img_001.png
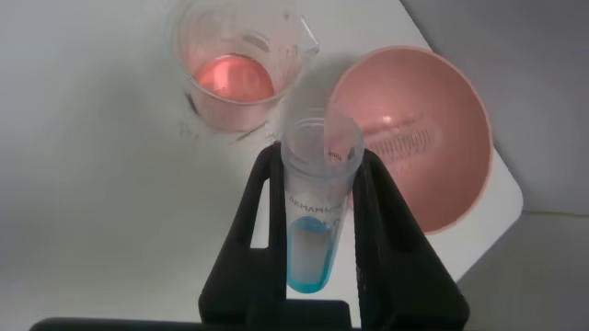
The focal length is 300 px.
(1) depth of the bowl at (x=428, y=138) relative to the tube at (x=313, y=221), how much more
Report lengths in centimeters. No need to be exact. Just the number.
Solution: 16
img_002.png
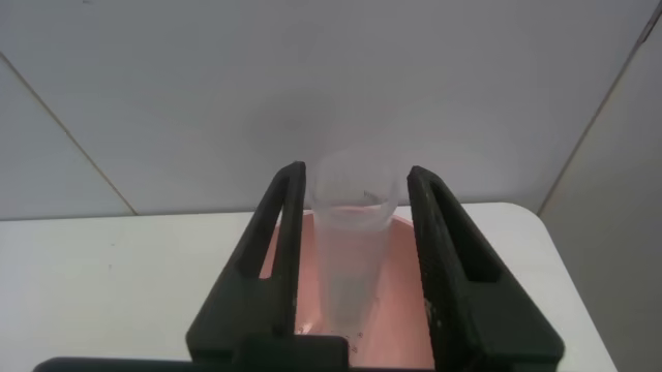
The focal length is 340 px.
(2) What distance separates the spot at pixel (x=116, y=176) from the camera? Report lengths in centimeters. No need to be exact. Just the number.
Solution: 30
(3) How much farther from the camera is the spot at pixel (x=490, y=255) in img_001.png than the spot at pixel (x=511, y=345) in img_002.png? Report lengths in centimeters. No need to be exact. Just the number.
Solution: 27
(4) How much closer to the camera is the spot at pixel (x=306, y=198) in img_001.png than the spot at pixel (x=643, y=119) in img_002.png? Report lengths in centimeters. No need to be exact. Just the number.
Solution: 11
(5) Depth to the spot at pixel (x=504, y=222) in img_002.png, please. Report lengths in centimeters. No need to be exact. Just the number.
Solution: 29
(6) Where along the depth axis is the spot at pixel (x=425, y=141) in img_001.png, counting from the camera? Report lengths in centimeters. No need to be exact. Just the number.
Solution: 29
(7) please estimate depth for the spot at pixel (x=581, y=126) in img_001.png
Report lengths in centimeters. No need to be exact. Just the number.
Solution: 26
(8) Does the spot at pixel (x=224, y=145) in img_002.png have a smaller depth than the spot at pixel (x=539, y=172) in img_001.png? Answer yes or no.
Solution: Yes
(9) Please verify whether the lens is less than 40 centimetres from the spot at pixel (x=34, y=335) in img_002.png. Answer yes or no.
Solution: Yes
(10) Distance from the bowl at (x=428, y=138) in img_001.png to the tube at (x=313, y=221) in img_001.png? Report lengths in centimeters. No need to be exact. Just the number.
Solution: 21
